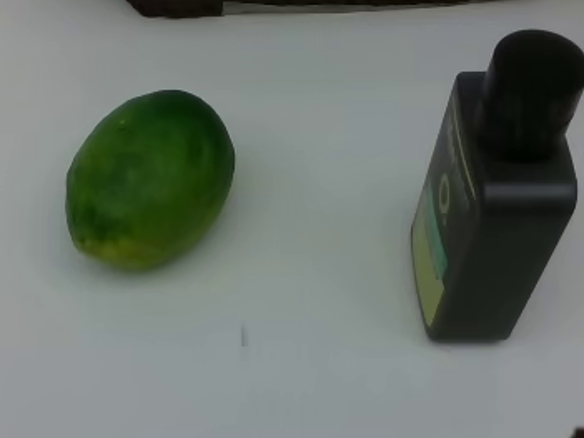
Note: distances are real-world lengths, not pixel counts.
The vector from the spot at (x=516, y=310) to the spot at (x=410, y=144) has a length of 119 millimeters.
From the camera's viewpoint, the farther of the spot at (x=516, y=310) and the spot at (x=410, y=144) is the spot at (x=410, y=144).
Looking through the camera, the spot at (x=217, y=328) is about 428 millimeters away.
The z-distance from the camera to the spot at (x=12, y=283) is 429 millimeters.
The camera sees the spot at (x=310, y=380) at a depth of 418 millimeters.
